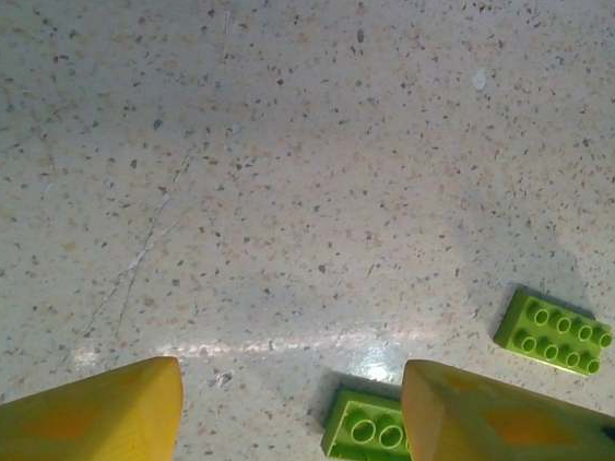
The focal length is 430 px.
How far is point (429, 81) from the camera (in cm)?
19.6
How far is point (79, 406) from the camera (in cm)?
7.0
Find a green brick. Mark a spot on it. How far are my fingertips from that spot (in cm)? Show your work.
Where the fingertips would meet: at (290, 381), depth ≈ 9.3 cm
Green brick: at (539, 330), depth ≈ 22.5 cm
Forward = object depth - fingertip depth = 22.5 - 9.3 = 13.2 cm
Right of the fingertips ≈ 13.4 cm
Down from the fingertips ≈ 2.2 cm
Total distance = sqrt(forward^2 + right^2 + down^2) = sqrt(13.2^2 + 13.4^2 + 2.2^2) = 18.9 cm
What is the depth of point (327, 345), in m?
0.209
